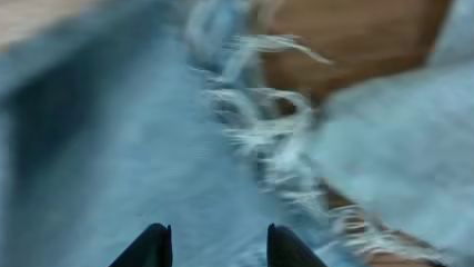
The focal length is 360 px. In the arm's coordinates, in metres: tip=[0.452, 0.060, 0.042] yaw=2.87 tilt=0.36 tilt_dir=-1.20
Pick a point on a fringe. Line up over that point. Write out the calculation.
Fringe: at (249, 77)
Spot straight below the gripper: (245, 180)
Gap right in the picture ~ 0.001 m
Gap up in the picture ~ 0.041 m
Picture right, in the arm's axes = (cos(yaw), sin(yaw)) = (cos(2.87), sin(2.87)) = (-0.963, 0.268)
Picture up, in the arm's axes = (-sin(yaw), cos(yaw)) = (-0.268, -0.963)
Move = gap right * picture right + gap up * picture up = 0.001 * (-0.963, 0.268) + 0.041 * (-0.268, -0.963) = (-0.012, -0.039) m
New position = tip + move = (0.452, 0.060) + (-0.012, -0.039) = (0.440, 0.021) m
Distance to move = sqrt((-0.012)**2 + (-0.039)**2) = 0.041 m
Already lined up (within 0.02 m)? 0.041 >= 0.02, so no
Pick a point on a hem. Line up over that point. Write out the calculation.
Hem: at (280, 141)
Spot straight below the gripper: (245, 180)
Gap right in the picture ~ 0.014 m
Gap up in the picture ~ 0.018 m
Picture right, in the arm's axes = (cos(yaw), sin(yaw)) = (cos(2.87), sin(2.87)) = (-0.963, 0.268)
Picture up, in the arm's axes = (-sin(yaw), cos(yaw)) = (-0.268, -0.963)
Move = gap right * picture right + gap up * picture up = 0.014 * (-0.963, 0.268) + 0.018 * (-0.268, -0.963) = (-0.018, -0.014) m
New position = tip + move = (0.452, 0.060) + (-0.018, -0.014) = (0.434, 0.046) m
Distance to move = sqrt((-0.018)**2 + (-0.014)**2) = 0.023 m
Already lined up (within 0.02 m)? 0.023 >= 0.02, so no
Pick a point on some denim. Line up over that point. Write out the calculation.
Denim: at (112, 155)
Spot straight below the gripper: (245, 180)
Gap right in the picture ~ -0.058 m
Gap up in the picture ~ 0.006 m
Picture right, in the arm's axes = (cos(yaw), sin(yaw)) = (cos(2.87), sin(2.87)) = (-0.963, 0.268)
Picture up, in the arm's axes = (-sin(yaw), cos(yaw)) = (-0.268, -0.963)
Move = gap right * picture right + gap up * picture up = -0.058 * (-0.963, 0.268) + 0.006 * (-0.268, -0.963) = (0.054, -0.021) m
New position = tip + move = (0.452, 0.060) + (0.054, -0.021) = (0.506, 0.039) m
Distance to move = sqrt(0.054**2 + (-0.021)**2) = 0.058 m
Already lined up (within 0.02 m)? 0.058 >= 0.02, so no
